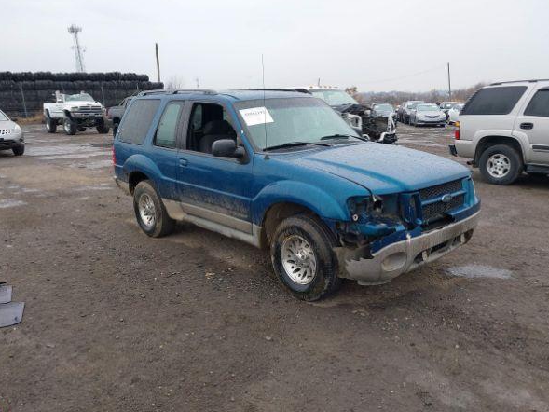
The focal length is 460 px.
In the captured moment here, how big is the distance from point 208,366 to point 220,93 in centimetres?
293

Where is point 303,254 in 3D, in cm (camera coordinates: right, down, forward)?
(25, 43, 404)

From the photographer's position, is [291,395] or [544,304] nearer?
[291,395]

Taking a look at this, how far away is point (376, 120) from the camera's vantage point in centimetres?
1244

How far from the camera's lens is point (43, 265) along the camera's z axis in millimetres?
5233

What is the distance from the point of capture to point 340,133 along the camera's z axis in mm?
5073

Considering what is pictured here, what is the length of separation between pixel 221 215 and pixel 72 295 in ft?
5.28

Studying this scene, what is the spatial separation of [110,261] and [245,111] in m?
2.33

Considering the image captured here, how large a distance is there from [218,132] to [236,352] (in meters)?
2.64

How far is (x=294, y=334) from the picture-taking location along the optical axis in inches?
143

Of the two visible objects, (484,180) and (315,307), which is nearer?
(315,307)

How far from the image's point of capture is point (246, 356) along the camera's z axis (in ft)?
11.0

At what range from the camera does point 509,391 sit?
287 centimetres

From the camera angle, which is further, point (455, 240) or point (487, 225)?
point (487, 225)

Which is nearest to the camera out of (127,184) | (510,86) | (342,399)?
(342,399)

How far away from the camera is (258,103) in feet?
15.8

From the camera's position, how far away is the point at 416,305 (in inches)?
158

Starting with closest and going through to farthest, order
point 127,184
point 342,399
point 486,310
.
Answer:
point 342,399 → point 486,310 → point 127,184

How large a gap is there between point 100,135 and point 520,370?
2262cm

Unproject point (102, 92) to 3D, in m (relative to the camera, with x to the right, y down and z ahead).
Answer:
(-12.12, -7.96, 32.65)

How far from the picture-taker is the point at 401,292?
4281 mm

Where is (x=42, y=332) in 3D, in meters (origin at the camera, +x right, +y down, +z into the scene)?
(-1.87, 1.02, 3.76)

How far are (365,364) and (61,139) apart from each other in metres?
21.0
